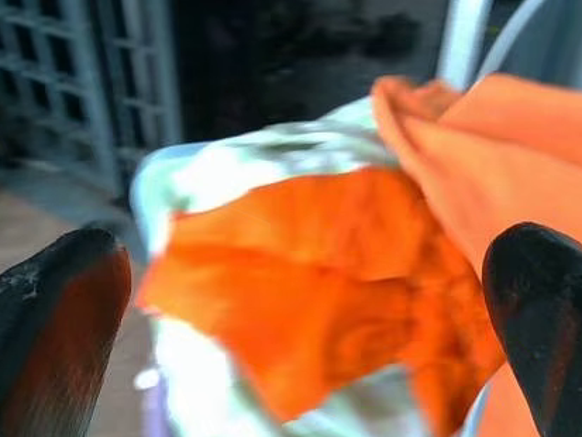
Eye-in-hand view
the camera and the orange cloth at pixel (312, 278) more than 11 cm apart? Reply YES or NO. YES
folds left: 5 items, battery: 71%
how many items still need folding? There are 5 items left to fold.
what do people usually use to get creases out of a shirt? an iron or a steamer
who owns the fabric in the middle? can't tell from a photo
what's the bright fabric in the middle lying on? It's lying on top of some pale, whitish-green fabric.
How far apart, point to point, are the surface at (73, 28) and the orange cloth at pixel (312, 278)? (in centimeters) I get 100.9 cm.
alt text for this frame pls Blurry wrist-camera view of bright orange and pale fabric between two dark gripper fingers.
